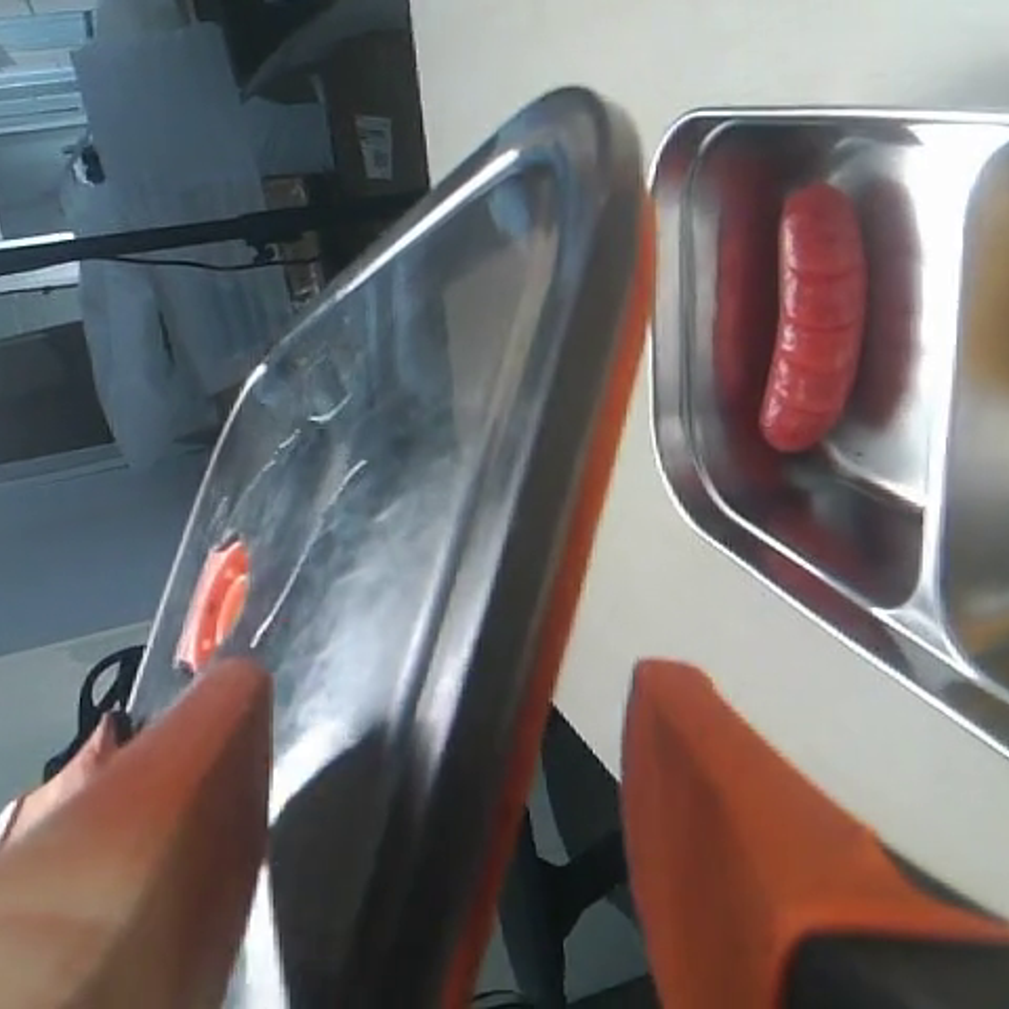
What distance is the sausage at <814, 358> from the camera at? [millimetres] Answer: Its depth is about 368 mm.
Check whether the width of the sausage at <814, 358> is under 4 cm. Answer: Yes.
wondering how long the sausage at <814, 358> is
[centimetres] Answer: Looks like 9.5 cm.
